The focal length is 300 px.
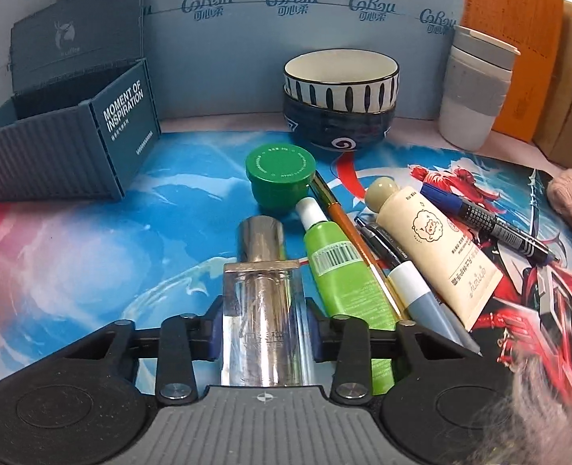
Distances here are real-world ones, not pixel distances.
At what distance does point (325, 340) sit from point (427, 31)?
351mm

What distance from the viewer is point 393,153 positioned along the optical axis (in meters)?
0.287

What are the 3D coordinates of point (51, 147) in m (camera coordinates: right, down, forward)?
(-0.184, -0.068, 0.176)

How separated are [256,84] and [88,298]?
0.897 feet

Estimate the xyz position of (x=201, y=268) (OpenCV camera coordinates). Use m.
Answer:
(-0.054, 0.023, 0.185)

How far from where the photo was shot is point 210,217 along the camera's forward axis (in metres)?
0.217

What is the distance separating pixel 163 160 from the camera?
26.7 centimetres

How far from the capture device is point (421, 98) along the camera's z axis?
12.93 inches

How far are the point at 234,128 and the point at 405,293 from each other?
0.802ft

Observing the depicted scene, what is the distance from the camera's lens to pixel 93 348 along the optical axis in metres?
0.070

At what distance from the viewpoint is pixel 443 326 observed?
0.140 meters

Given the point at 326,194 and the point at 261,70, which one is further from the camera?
the point at 261,70

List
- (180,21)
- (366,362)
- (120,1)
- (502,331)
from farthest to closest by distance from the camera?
(180,21) > (120,1) > (502,331) > (366,362)

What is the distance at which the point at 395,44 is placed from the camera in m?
0.275

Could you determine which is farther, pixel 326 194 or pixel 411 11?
pixel 411 11

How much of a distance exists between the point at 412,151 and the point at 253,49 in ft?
0.658

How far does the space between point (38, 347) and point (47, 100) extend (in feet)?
0.917

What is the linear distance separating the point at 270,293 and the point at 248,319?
0.014 meters

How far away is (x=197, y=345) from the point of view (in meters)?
0.088

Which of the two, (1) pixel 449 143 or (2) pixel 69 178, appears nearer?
(2) pixel 69 178

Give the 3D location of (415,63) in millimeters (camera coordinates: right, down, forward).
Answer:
(158, -199, 293)

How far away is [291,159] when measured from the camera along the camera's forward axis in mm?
201

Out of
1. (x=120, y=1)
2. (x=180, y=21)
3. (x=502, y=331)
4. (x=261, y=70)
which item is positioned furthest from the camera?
(x=261, y=70)
